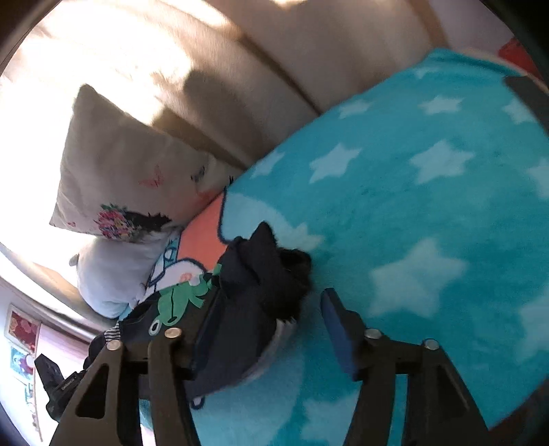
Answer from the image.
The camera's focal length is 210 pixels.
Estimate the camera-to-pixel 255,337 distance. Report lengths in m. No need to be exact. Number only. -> 0.12
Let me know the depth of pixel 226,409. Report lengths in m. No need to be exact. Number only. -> 0.14
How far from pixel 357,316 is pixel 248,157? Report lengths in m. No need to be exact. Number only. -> 0.33
